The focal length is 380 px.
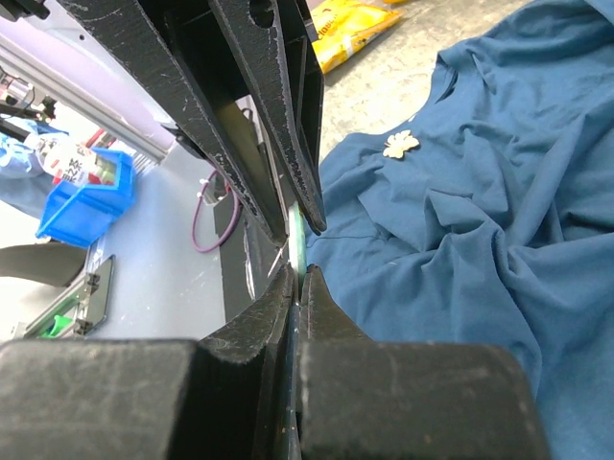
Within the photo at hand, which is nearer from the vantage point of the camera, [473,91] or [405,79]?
[473,91]

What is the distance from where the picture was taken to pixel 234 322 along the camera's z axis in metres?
0.089

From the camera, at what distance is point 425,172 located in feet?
1.173

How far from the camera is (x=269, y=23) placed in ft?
0.384

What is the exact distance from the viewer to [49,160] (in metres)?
0.805

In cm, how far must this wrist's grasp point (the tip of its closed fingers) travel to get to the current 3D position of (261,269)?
36.3

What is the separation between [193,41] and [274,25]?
0.040m

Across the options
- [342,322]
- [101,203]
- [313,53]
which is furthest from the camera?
[101,203]

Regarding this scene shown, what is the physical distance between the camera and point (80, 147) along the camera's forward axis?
855 mm

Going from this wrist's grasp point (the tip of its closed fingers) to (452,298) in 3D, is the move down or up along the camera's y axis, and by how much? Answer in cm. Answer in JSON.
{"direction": "down", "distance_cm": 3.6}

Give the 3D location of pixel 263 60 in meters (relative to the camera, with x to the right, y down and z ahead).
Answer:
(-0.017, -0.054, 0.121)

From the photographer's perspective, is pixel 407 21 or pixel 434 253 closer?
pixel 434 253

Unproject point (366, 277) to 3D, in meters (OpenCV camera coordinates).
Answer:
(0.045, 0.043, 0.326)

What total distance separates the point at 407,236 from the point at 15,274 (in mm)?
2277

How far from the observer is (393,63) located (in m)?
0.534

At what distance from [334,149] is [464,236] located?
0.286 meters

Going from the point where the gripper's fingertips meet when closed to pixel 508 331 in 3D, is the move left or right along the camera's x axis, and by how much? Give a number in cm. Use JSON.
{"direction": "right", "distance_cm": 12.5}

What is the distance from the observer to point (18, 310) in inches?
85.44

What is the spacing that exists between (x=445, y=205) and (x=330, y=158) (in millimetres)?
241

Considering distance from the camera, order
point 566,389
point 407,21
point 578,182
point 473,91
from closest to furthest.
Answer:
1. point 566,389
2. point 578,182
3. point 473,91
4. point 407,21

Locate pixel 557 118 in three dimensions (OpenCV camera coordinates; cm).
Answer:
(22.3, -10.0, 34.2)

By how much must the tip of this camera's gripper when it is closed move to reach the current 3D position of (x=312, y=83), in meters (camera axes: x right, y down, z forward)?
(0.004, -0.085, 0.023)

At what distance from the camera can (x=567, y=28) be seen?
356 mm

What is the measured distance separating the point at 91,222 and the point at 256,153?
89.4 cm

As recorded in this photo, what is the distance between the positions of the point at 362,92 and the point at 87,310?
0.685 m

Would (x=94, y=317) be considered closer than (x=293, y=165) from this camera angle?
No

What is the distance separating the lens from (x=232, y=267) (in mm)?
543
